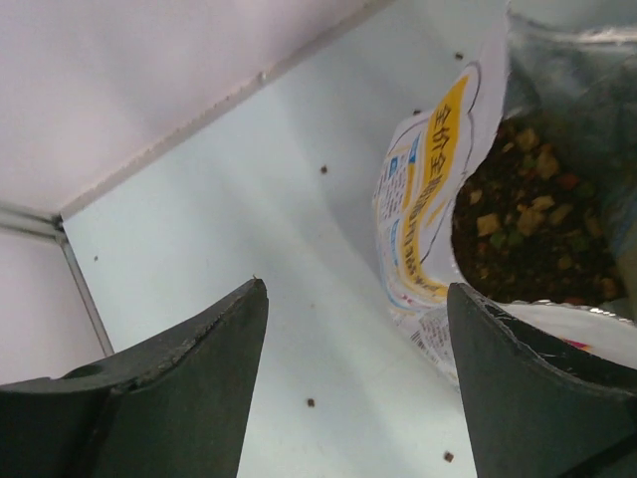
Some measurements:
Measured from the camera, the surface at column 88, row 117 is 536mm away.
The segment joining the pet food located at column 531, row 234 and the surface at column 88, row 117 has a length of 514mm.
Comparing how far the pet food located at column 531, row 234 and the surface at column 159, row 253 are from the camera, the farther is the surface at column 159, row 253.
The distance from the camera to the surface at column 537, row 371 is 71mm.
Between the surface at column 533, row 275 and the surface at column 373, row 255, the distance is 198mm.
The camera is separated from the surface at column 373, row 255 by 509mm.
Looking at the surface at column 269, row 425 and the surface at column 533, row 275, the camera sits closer to the surface at column 533, row 275.
